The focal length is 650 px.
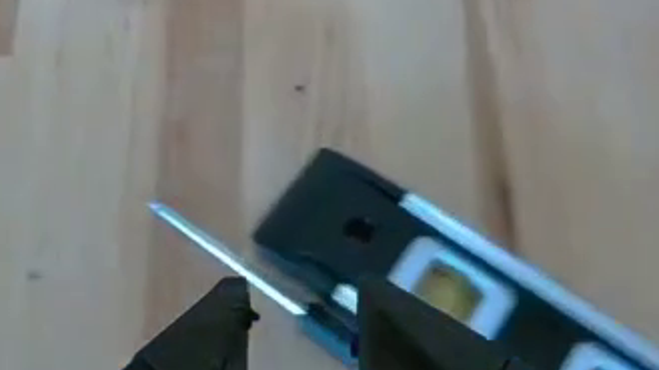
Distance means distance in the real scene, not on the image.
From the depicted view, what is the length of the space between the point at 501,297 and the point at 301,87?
9.7 centimetres

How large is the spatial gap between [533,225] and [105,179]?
0.14 meters

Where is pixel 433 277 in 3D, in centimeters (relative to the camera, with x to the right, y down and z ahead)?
(2.9, 2.6, 19.1)

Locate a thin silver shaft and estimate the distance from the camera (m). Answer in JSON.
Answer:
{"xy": [205, 245], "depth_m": 0.205}

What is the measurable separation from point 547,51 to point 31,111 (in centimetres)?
18.5

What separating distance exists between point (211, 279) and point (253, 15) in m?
0.10

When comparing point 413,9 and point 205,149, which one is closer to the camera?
point 205,149

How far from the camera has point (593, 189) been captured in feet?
0.72

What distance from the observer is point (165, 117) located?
22.3cm

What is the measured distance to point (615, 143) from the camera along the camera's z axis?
8.97 inches

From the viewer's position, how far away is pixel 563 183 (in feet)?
0.72

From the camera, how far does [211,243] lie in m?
0.20

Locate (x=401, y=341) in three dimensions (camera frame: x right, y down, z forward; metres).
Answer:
(0.009, 0.020, 0.083)

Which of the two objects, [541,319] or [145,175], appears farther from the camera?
[145,175]

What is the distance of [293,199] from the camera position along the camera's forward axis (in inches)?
7.85

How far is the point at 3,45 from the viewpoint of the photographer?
0.23 m

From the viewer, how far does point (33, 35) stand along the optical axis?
9.21 inches

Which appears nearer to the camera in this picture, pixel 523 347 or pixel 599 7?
pixel 523 347
